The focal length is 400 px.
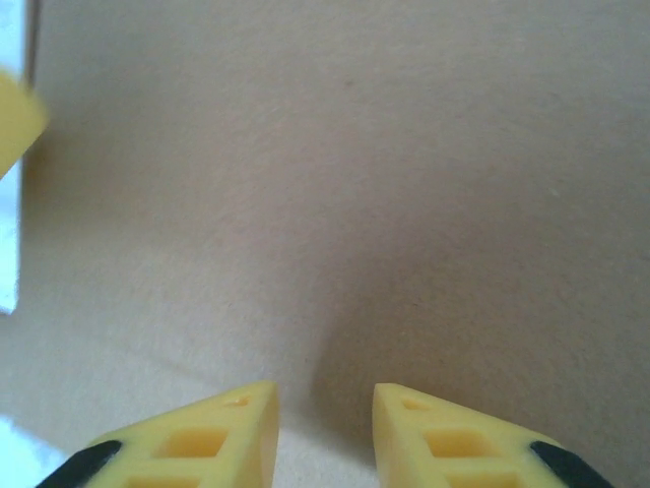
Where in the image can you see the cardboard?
(354, 183)

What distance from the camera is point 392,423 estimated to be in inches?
2.80

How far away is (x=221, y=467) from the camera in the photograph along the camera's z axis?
0.187ft

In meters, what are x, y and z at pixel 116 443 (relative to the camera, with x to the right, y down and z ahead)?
(-0.033, 0.031, 0.063)

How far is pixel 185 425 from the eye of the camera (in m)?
0.070

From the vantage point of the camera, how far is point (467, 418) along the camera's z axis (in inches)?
2.81

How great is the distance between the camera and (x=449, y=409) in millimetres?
75

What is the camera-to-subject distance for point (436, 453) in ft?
0.232

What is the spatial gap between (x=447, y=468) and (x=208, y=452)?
0.135 feet

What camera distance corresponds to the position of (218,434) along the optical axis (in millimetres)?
70

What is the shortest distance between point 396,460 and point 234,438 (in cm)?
2.8

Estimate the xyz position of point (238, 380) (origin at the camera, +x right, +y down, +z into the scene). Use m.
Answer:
(-0.027, 0.041, 0.122)

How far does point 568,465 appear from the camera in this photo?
0.188 feet
